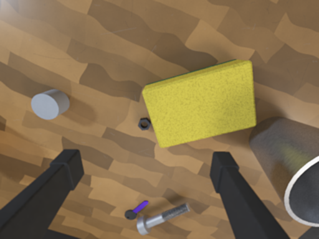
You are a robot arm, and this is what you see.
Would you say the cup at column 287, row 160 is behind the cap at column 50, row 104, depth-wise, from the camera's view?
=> No.
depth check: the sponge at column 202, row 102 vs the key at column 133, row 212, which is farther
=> The key.
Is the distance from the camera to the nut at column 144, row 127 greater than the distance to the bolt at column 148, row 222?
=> No.
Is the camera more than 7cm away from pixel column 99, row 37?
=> Yes.
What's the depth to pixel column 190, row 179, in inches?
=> 8.8in.
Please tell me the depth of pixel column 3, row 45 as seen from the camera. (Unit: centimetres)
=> 16.7cm.
